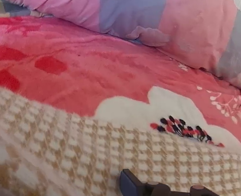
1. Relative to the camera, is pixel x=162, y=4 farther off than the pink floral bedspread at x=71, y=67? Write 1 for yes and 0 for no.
1
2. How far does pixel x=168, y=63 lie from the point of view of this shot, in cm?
approx. 44.1 cm
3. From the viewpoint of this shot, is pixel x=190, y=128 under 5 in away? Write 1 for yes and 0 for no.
0
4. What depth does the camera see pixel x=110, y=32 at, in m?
approx. 0.442 m
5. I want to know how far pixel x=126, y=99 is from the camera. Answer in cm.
approx. 26.5 cm
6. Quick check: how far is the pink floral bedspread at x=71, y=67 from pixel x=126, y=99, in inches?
approx. 3.4 in
